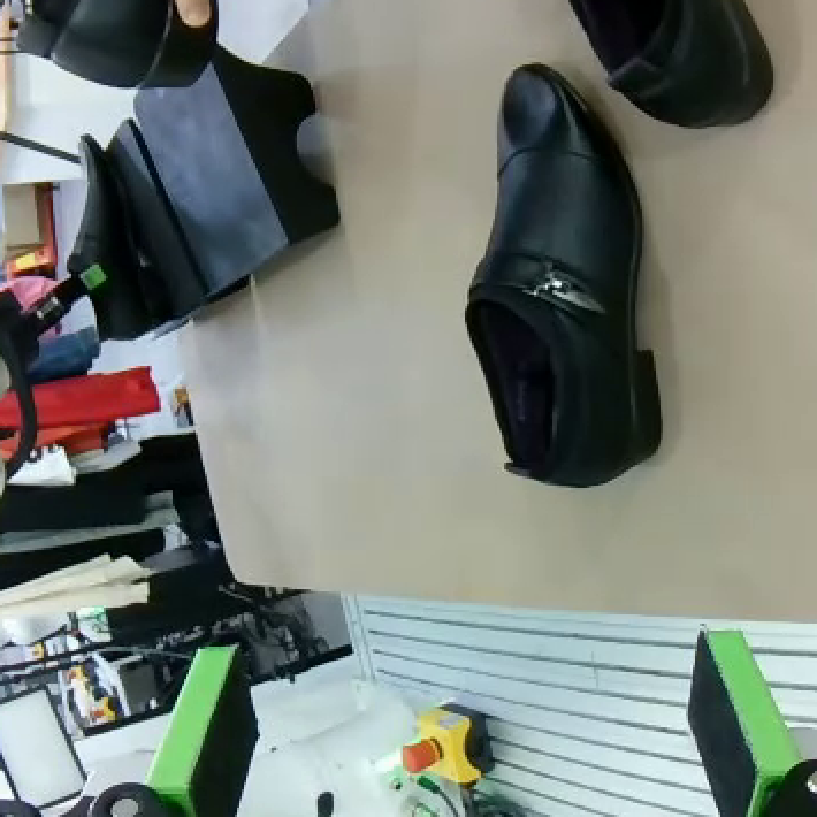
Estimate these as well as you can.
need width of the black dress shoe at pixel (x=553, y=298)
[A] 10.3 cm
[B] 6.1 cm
A
